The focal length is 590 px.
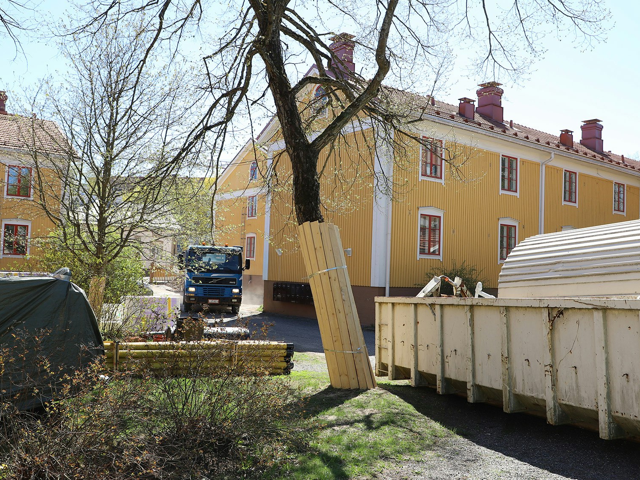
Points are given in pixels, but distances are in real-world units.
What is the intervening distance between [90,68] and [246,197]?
14.7 m

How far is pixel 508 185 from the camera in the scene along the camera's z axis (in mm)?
24620

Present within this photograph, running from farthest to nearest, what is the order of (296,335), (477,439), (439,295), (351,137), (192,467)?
(351,137)
(296,335)
(439,295)
(477,439)
(192,467)

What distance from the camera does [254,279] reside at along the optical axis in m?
29.7

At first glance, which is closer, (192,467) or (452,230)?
(192,467)

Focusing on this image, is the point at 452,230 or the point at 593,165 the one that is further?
the point at 593,165

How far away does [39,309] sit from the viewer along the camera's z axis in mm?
6478

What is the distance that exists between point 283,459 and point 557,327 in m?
2.88

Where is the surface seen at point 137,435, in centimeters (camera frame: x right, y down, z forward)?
(-154, 166, 495)

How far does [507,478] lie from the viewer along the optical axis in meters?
4.90

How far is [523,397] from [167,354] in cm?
375

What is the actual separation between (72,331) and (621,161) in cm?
3265

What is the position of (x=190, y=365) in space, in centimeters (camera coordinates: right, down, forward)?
(-121, 117, 551)

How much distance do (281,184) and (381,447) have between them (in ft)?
20.9

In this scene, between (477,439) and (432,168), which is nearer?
(477,439)

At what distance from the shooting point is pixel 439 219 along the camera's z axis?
2222cm

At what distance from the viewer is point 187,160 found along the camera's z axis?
14.0m

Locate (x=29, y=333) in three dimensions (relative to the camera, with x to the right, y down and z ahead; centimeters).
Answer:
(-309, 99, 621)

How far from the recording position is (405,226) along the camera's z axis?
69.6 ft

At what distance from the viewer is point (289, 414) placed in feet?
19.7

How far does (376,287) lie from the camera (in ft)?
67.5

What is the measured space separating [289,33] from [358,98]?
6.64ft

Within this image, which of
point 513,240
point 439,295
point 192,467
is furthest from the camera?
point 513,240
